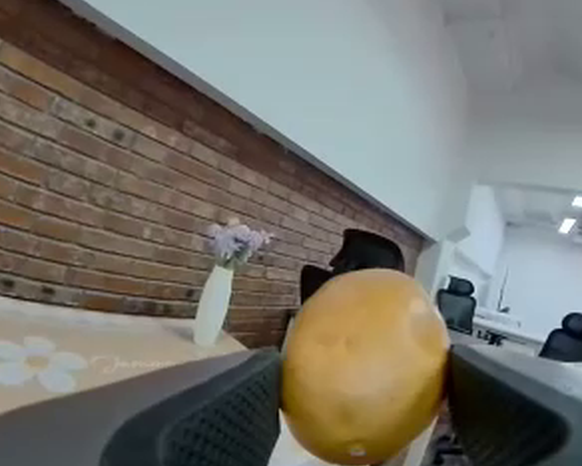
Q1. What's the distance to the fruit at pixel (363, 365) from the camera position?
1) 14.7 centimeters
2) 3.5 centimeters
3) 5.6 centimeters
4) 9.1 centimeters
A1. 4

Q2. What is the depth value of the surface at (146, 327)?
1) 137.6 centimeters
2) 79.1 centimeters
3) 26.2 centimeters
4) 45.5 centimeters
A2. 2

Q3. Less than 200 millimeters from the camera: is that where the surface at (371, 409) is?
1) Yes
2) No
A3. 1

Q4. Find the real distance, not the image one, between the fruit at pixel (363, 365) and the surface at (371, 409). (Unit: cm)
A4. 1.4 centimeters.

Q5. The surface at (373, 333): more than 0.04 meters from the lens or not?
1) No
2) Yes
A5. 2

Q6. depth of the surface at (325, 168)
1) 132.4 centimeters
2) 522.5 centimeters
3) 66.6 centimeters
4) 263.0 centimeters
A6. 1

